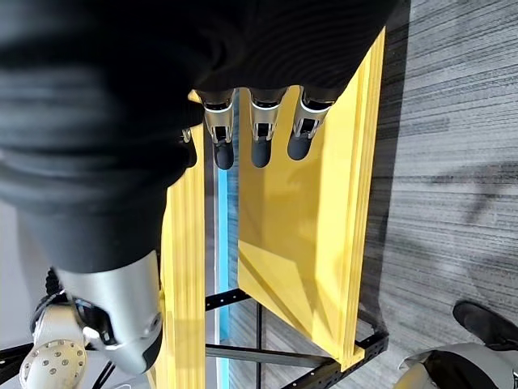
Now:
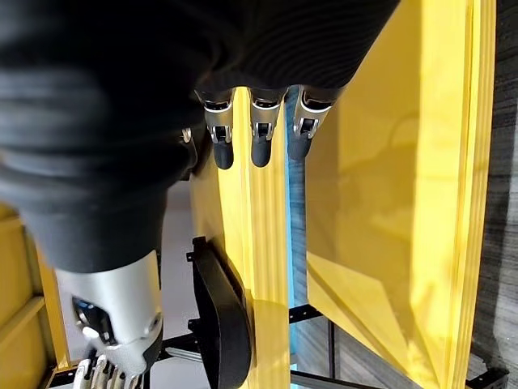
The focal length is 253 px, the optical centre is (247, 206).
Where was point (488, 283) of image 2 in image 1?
[375, 263]
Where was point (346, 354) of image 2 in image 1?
[271, 333]
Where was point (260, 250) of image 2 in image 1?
[181, 227]
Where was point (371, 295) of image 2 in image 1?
[288, 275]
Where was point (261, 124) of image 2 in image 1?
on the gripper
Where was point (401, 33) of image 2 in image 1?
hidden
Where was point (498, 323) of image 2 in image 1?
[382, 295]
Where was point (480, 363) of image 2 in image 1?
[369, 328]
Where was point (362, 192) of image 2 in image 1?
[283, 186]
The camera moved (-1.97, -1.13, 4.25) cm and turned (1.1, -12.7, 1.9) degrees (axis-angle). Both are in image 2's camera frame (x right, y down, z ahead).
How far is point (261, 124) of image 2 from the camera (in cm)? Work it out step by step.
Same point in image 1: it moves with the camera, so can't triangulate
Depth ≈ 14.2 cm
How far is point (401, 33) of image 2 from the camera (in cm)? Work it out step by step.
Same point in image 1: hidden, so can't triangulate
Depth ≈ 38.9 cm
